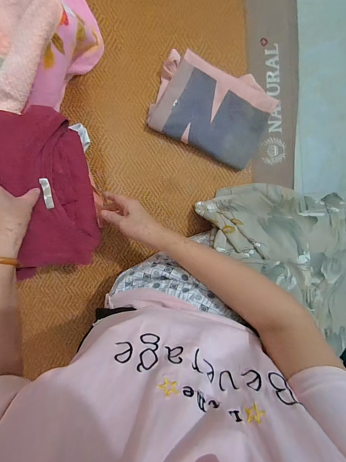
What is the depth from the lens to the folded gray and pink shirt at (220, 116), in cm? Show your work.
Edges: (165, 84), (265, 132)
Actual size across the line of sight ≈ 23.5 cm
Size in pixels = √((265 − 165)² + (132 − 84)²) = 111 px
Focal length ≈ 230 px
Depth = focal length × actual size ÷ size in pixels = 230 × 23.5 ÷ 111 = 48.7 cm
